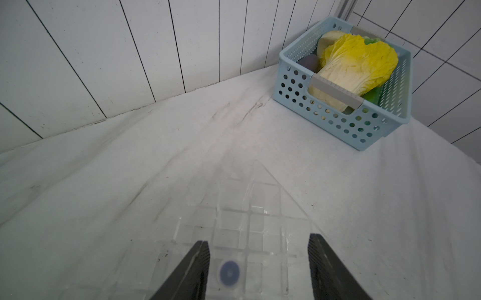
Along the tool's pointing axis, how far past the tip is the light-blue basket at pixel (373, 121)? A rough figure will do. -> 7in
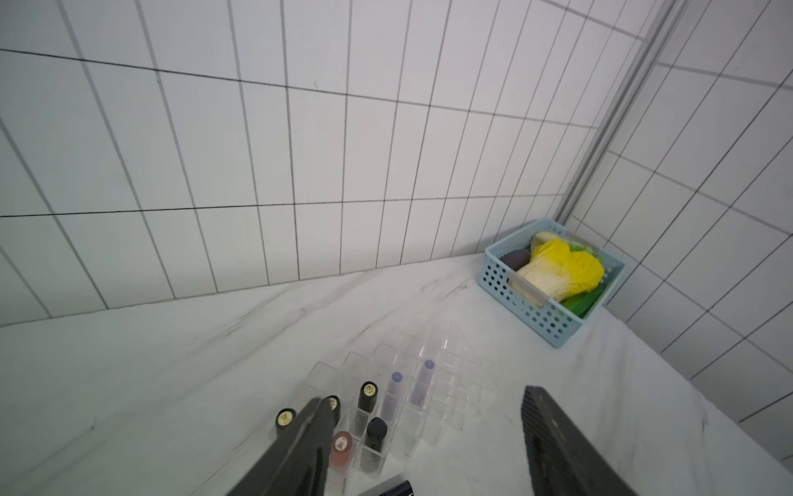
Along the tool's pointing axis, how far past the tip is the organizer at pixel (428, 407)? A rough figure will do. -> 7in
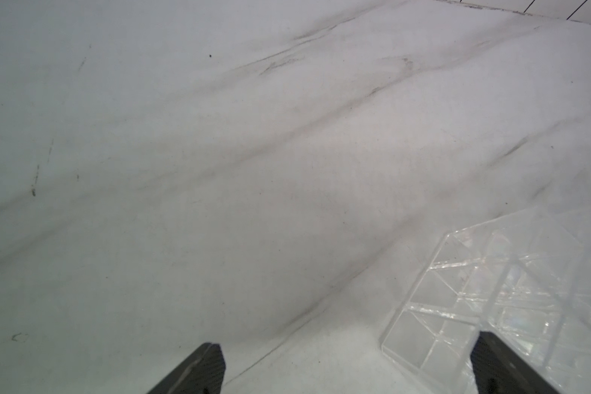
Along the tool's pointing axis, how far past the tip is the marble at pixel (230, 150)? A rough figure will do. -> 3in
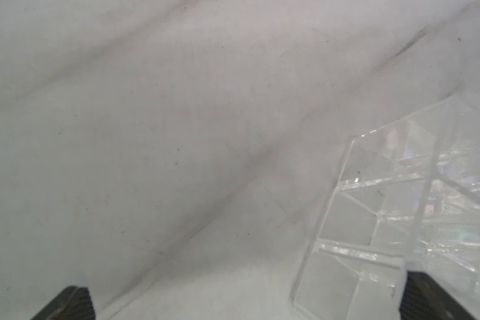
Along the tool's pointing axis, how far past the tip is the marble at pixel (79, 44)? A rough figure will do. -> 3in
